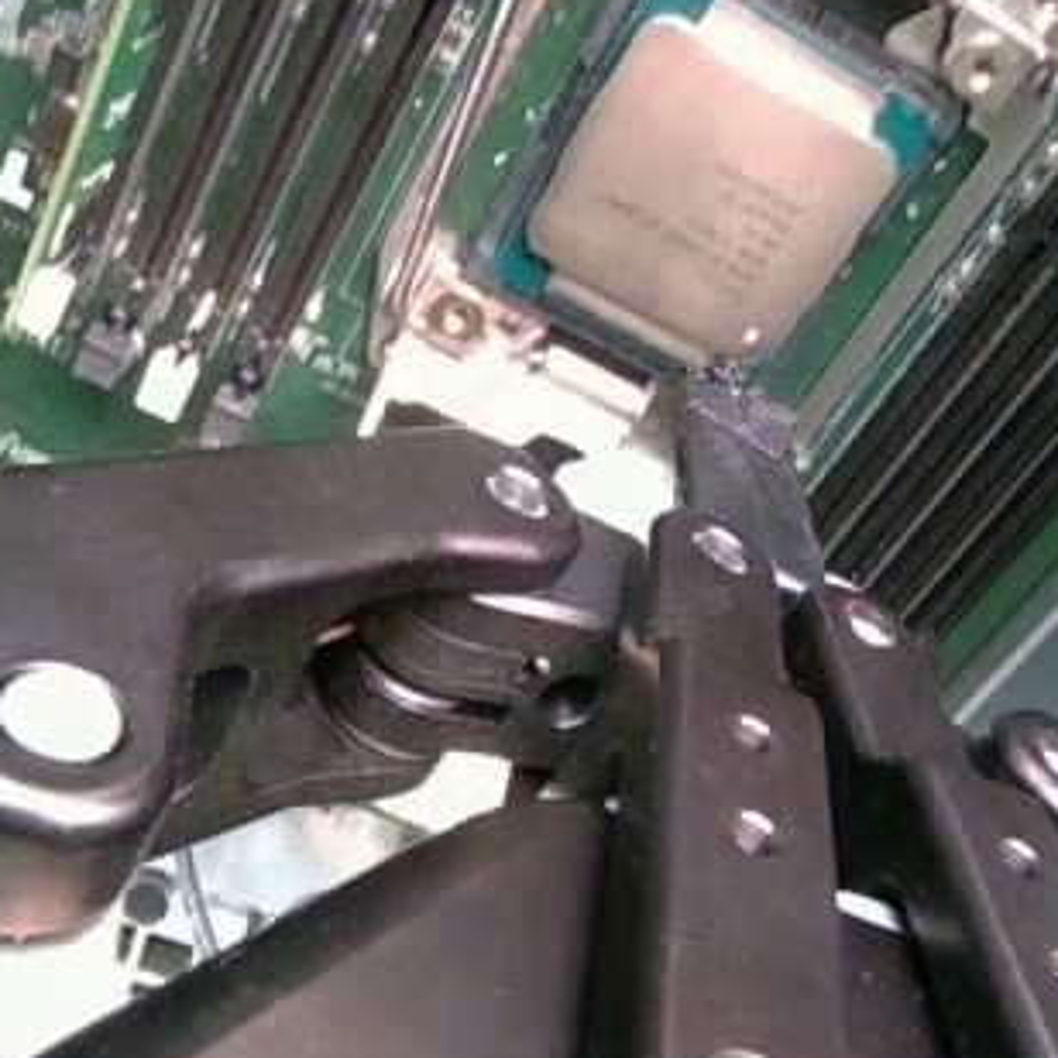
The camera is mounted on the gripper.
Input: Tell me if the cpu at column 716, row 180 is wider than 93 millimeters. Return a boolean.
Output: false
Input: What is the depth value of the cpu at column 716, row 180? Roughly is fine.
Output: roughly 19 centimeters
